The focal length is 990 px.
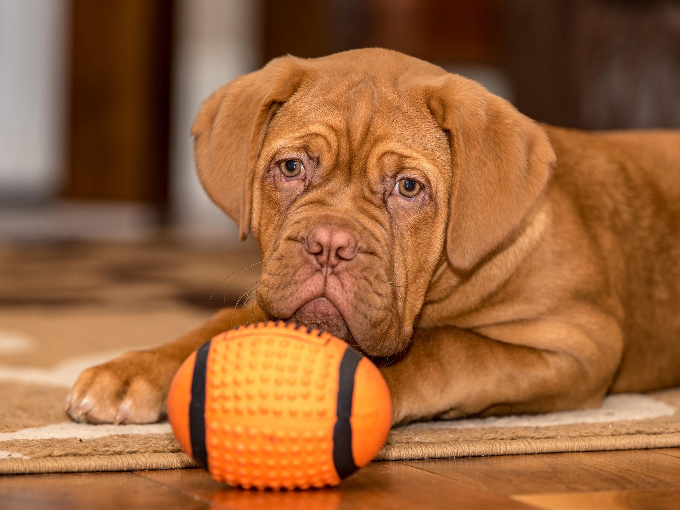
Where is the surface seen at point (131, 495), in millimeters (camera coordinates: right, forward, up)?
(-404, 1928, -467)

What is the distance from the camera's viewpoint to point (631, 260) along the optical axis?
3.25 metres

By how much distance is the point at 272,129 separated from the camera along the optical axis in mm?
2896

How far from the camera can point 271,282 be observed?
2.55 meters

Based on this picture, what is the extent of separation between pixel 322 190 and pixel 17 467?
1.07 meters

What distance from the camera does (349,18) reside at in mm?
7797

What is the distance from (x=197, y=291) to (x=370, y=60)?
126 inches

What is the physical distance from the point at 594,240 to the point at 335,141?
0.95 metres

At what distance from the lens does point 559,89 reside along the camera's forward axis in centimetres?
564

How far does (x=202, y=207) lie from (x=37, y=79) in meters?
3.14

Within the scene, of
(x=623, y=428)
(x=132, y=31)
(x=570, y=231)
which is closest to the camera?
(x=623, y=428)

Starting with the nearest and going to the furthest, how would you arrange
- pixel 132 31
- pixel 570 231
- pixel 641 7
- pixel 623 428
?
pixel 623 428 < pixel 570 231 < pixel 641 7 < pixel 132 31

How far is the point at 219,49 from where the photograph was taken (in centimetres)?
1397

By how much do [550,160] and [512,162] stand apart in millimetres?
124

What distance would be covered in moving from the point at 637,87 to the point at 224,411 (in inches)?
158

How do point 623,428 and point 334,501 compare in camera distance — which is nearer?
point 334,501

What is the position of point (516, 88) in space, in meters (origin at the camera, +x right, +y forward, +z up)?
(1.07, 5.96, 1.00)

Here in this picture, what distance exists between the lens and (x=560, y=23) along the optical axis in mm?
5692

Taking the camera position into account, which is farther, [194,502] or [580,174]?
[580,174]

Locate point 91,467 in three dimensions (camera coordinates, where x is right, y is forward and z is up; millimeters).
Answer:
(-530, 2122, -453)

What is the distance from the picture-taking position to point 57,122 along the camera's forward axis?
12.7 metres

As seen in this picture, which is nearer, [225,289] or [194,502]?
[194,502]

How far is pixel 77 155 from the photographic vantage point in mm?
12915
